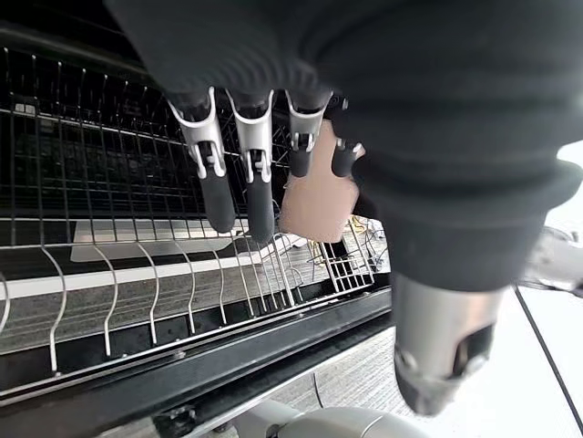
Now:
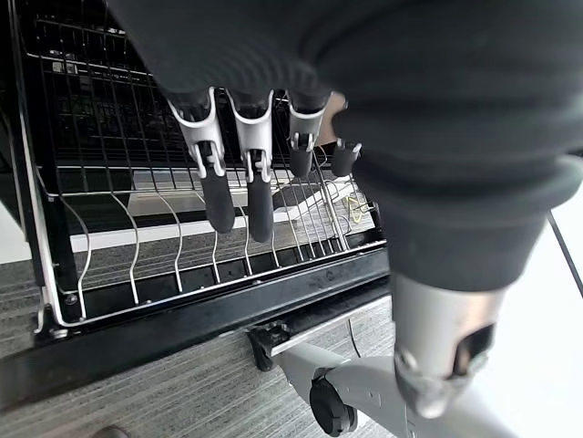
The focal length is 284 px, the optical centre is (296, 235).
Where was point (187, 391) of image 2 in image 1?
out of view
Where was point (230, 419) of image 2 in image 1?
out of view
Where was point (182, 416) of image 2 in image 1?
out of view
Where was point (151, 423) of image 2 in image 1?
out of view
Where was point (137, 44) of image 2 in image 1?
on the gripper
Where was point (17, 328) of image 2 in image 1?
out of view
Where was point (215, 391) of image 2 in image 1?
out of view
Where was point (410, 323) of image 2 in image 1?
on the gripper
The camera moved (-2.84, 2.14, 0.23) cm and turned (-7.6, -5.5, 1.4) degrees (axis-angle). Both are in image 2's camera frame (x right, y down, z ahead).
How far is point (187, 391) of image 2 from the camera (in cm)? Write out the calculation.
In image 1: out of view, so can't triangulate
Depth ~ 72.9 cm
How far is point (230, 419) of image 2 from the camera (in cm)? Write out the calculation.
In image 1: out of view, so can't triangulate
Depth ~ 75.9 cm
